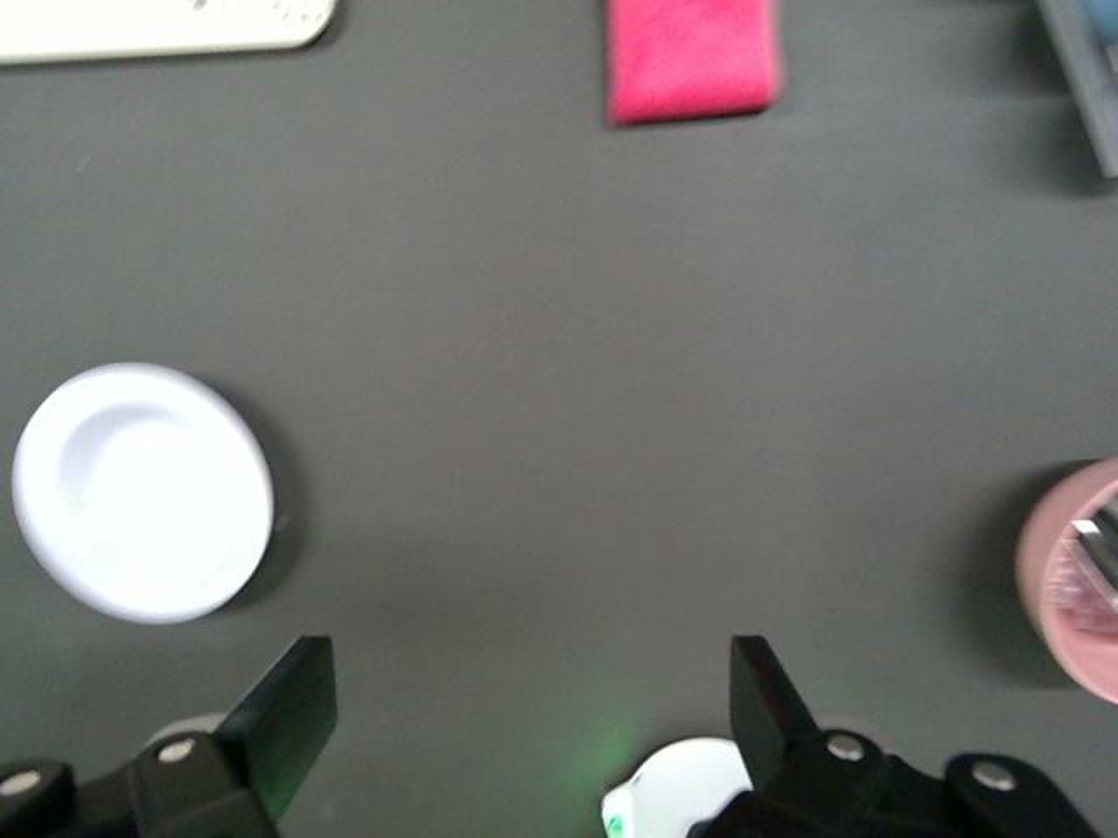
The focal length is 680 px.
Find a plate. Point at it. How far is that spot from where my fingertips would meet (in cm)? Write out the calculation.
Where the fingertips would meet: pixel (519, 667), depth ≈ 16.4 cm
Plate: pixel (142, 484), depth ≈ 59.7 cm
Ahead = object depth - fingertip depth = 59.7 - 16.4 = 43.3 cm
Right of the fingertips ≈ -36.5 cm
Down from the fingertips ≈ -0.4 cm
Distance = √(ahead² + right² + down²) = √(43.3² + (-36.5)² + (-0.4)²) = 56.6 cm
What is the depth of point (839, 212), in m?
0.514
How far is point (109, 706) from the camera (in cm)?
66.1
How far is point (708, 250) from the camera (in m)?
0.527
